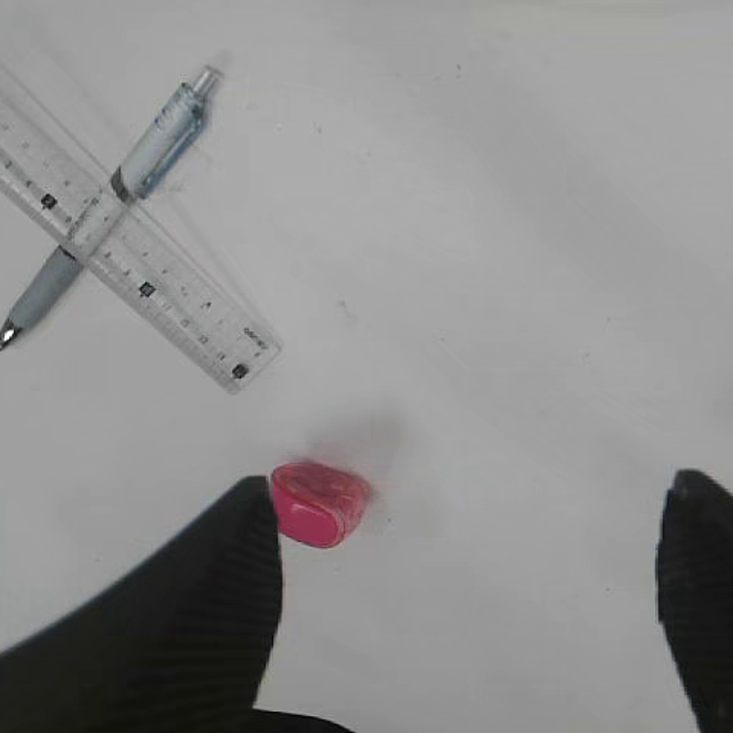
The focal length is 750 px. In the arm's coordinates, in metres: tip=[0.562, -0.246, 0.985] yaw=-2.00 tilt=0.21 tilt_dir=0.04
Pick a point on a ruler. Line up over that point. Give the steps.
Ruler: at (80, 213)
Going straight down, the gripper lands at: (500, 287)
Offset right in the picture ≈ -0.170 m
Offset up in the picture ≈ 0.030 m
Picture right, in the arm's axes = (cos(yaw), sin(yaw)) = (cos(-2.00), sin(-2.00)) = (-0.416, -0.909)
Picture up, in the arm's axes = (-sin(yaw), cos(yaw)) = (0.909, -0.416)
Move = offset right × picture right + offset up × picture up = -0.170 × (-0.416, -0.909) + 0.030 × (0.909, -0.416) = (0.098, 0.142) m
Goal = tip + move = (0.562, -0.246) + (0.098, 0.142) = (0.660, -0.104) m
Length of the move = √(0.098² + 0.142²) = 0.173 m
Lined up already (within 0.02 m)? 0.173 ≥ 0.02, so no
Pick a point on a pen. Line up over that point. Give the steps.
Pen: at (179, 122)
Going straight down, the gripper lands at: (500, 287)
Offset right in the picture ≈ -0.129 m
Offset up in the picture ≈ 0.065 m
Picture right, in the arm's axes = (cos(yaw), sin(yaw)) = (cos(-2.00), sin(-2.00)) = (-0.416, -0.909)
Picture up, in the arm's axes = (-sin(yaw), cos(yaw)) = (0.909, -0.416)
Move = offset right × picture right + offset up × picture up = -0.129 × (-0.416, -0.909) + 0.065 × (0.909, -0.416) = (0.113, 0.090) m
Goal = tip + move = (0.562, -0.246) + (0.113, 0.090) = (0.675, -0.156) m
Length of the move = √(0.113² + 0.090²) = 0.144 m
Lined up already (within 0.02 m)? 0.144 ≥ 0.02, so no
